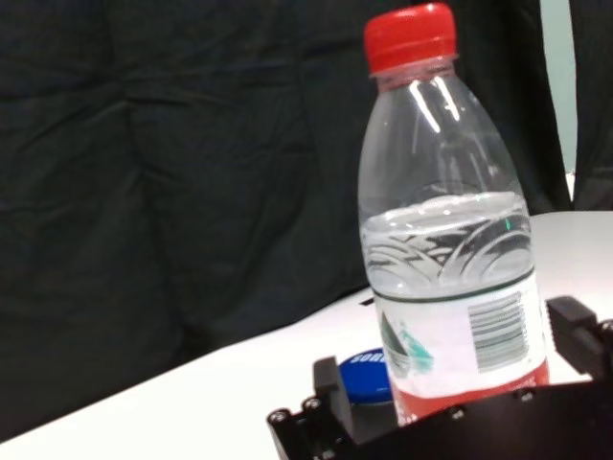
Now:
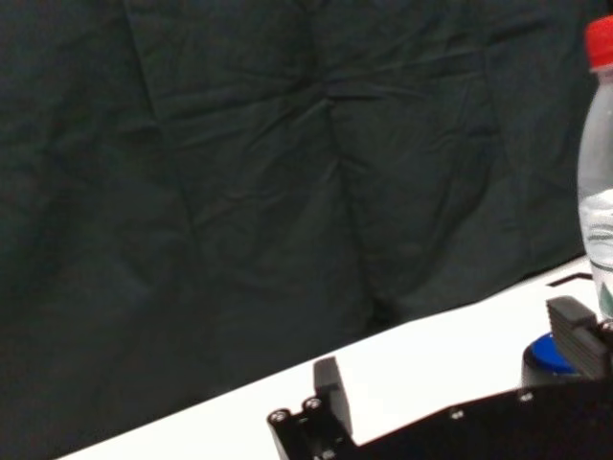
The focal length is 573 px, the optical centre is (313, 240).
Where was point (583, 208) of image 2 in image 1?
[363, 231]
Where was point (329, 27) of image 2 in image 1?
[127, 21]
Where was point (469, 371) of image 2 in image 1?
[275, 402]
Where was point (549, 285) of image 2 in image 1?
[362, 303]
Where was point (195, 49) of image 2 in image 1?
out of view
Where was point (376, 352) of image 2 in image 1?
[181, 385]
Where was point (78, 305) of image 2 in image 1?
out of view
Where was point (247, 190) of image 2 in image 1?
[21, 200]
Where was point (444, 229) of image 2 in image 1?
[259, 248]
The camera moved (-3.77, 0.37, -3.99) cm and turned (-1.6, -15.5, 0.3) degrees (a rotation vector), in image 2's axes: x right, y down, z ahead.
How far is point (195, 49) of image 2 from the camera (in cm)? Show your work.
In image 1: out of view, so can't triangulate
Estimated depth ~ 50.0 cm
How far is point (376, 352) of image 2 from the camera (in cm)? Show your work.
In image 1: (181, 385)
Lens distortion: small
Corrected for the turn = (181, 385) rotated by (1.6, 15.5, -0.3) degrees = (339, 365)
Disparity in x = 339 - 376 = -37 px
Pixels from centre = 339 - 313 = 26 px
Depth = (focal length * move right - pixels from centre * move ahead) / disparity = (573 * (-3.77) - 26 * (-3.99)) / (-37) = (-2160.21 - (-103.74)) / (-37) = -2056.47 / (-37) = 55.6 cm
